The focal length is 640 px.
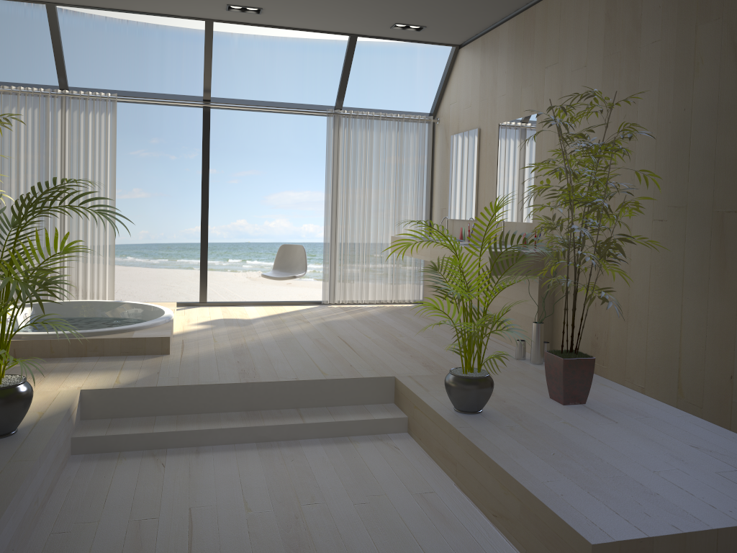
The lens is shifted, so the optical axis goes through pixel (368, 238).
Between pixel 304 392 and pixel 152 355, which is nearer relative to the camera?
pixel 304 392

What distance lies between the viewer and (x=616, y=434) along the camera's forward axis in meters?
3.07

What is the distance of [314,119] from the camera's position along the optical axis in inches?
666

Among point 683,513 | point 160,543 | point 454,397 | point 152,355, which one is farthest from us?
point 152,355

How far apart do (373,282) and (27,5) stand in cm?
1215

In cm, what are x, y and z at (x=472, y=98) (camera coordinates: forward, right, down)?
(621, 101, -136)

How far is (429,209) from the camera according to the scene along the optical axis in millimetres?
7063

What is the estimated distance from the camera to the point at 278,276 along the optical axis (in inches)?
243

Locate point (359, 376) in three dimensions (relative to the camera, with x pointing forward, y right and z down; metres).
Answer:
(4.00, -0.06, 0.87)

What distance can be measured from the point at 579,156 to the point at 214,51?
13.8 meters

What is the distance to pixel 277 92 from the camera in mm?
16776

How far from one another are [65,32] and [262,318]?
12.1 metres

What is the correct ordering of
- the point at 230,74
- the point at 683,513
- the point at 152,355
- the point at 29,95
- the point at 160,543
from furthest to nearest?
the point at 230,74 > the point at 29,95 > the point at 152,355 > the point at 160,543 > the point at 683,513

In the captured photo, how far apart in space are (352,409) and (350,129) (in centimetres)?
365

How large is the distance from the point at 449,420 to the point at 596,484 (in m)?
0.86

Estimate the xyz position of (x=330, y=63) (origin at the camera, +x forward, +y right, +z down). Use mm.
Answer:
(16881, -1001, -4622)

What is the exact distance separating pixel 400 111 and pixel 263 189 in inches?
403

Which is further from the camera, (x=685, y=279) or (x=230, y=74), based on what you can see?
(x=230, y=74)

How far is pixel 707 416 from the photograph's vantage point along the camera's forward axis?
10.9 ft

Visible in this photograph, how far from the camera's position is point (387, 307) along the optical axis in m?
6.88

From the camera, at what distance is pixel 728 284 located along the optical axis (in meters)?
3.20

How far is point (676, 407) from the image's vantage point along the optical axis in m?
3.52

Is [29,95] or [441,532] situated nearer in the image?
[441,532]
